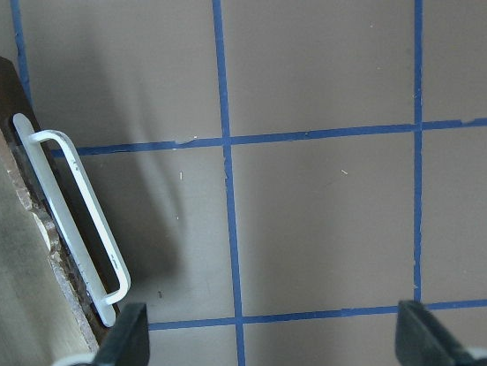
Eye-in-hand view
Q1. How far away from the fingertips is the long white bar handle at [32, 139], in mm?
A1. 286

